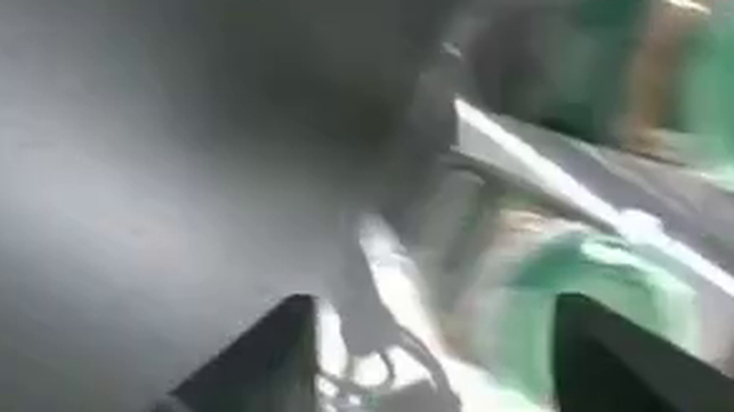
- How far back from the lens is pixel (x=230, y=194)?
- About 26.9 centimetres from the camera.
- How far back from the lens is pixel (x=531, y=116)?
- About 26.5 centimetres from the camera.
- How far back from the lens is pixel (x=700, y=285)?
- About 28.9 centimetres from the camera.
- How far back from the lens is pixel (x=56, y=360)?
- About 27.4 centimetres from the camera.
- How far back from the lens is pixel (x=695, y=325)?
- About 29.1 centimetres from the camera.
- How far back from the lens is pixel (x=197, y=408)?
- About 7.3 centimetres from the camera.
